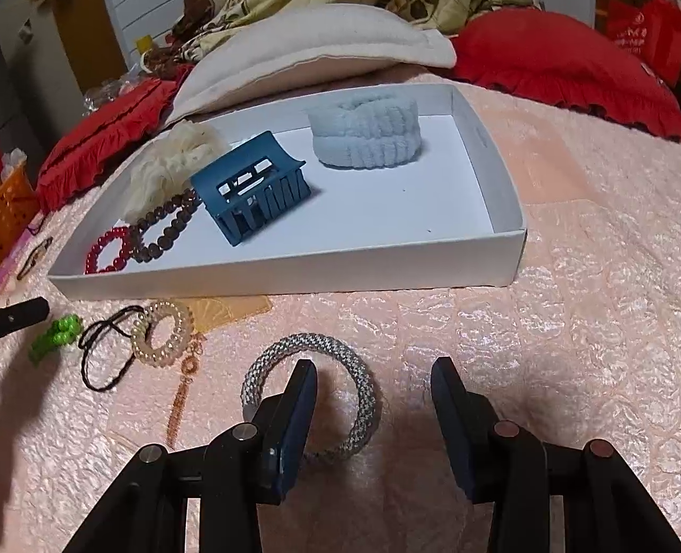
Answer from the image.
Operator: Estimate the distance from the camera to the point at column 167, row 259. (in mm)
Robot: Roughly 206mm from the viewpoint.
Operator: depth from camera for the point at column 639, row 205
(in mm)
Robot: Somewhere near 153mm.
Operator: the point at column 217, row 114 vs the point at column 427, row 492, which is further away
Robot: Probably the point at column 217, row 114.
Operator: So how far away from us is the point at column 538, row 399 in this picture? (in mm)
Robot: Looks like 103mm.
